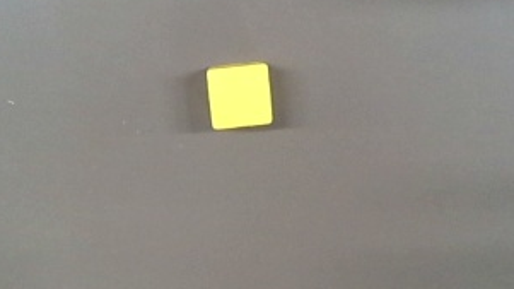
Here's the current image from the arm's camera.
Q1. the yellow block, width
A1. About 5.0cm.

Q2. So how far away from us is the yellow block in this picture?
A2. About 53.5cm.

